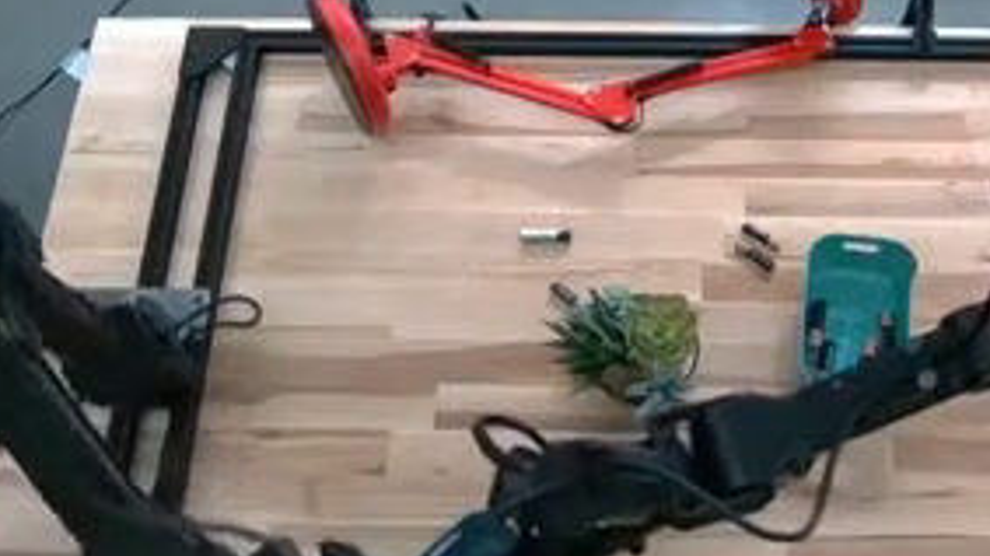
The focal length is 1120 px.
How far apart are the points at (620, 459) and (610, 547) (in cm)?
12.2
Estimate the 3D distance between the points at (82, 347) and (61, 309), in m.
0.074
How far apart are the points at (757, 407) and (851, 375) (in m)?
0.069
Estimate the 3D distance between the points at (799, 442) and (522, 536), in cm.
20.6
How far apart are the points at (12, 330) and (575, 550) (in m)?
0.401
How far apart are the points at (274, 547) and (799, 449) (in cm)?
41.2
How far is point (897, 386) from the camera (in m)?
0.709
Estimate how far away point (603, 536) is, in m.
0.801
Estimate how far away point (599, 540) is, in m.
0.803
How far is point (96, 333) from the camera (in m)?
0.846
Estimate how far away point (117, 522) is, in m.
0.656
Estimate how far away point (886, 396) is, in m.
0.711
